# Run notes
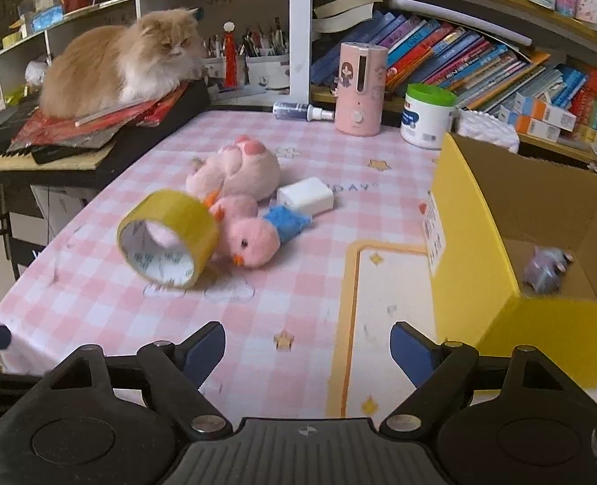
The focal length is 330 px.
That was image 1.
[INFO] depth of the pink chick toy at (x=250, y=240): 0.291 metres
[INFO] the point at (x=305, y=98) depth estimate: 0.619 metres
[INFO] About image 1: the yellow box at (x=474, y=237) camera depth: 0.207 metres
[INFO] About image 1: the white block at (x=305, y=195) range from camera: 0.368 metres
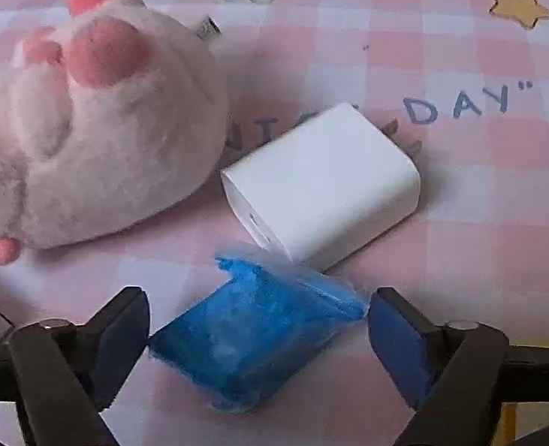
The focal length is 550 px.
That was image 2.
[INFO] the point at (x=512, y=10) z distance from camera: 0.254 metres
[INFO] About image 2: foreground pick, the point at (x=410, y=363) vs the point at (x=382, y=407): the point at (x=410, y=363)
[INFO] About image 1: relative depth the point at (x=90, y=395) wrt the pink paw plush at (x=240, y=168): -0.291 metres
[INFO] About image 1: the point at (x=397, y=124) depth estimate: 0.637 metres
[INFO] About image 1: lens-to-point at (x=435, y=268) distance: 0.292 metres
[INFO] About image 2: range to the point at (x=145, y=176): 0.165 metres
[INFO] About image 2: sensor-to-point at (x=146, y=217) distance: 0.184 metres
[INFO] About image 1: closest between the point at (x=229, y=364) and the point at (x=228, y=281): the point at (x=229, y=364)
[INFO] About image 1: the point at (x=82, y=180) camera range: 0.486 metres
